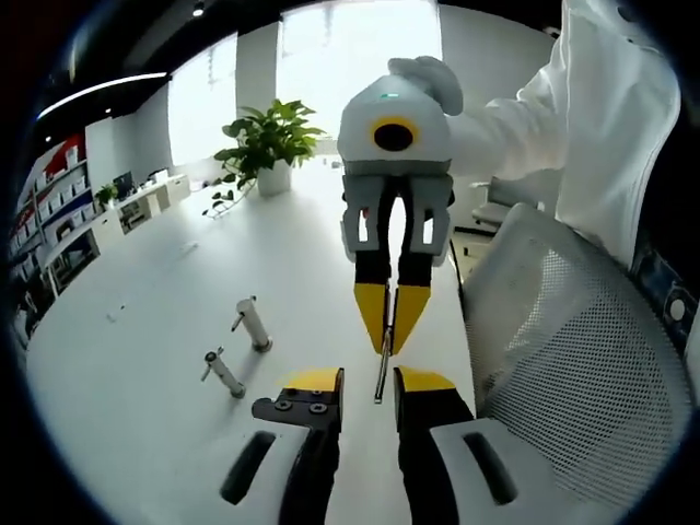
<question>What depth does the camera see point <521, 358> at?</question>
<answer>Looks like 20.2 cm.</answer>
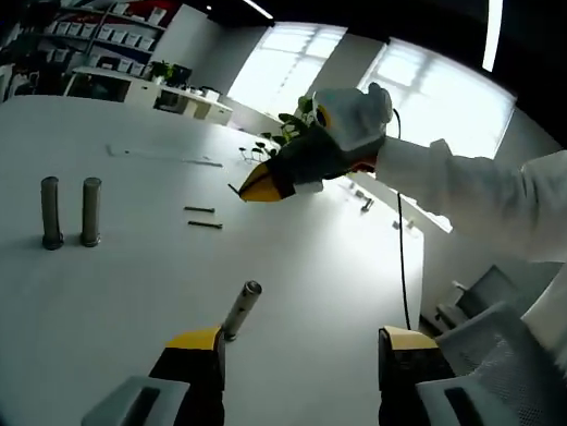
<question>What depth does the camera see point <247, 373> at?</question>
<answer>Looks like 15.2 cm.</answer>
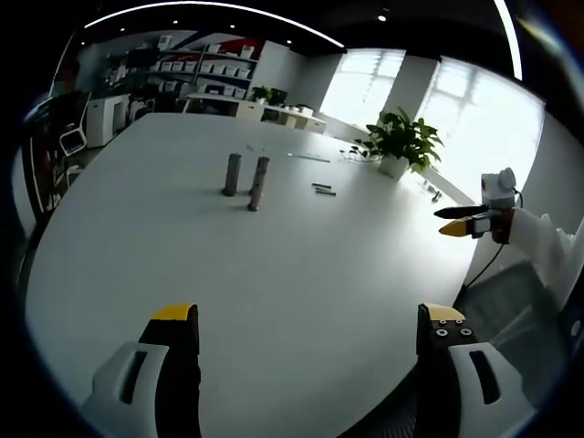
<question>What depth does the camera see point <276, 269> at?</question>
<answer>Looks like 20.8 cm.</answer>
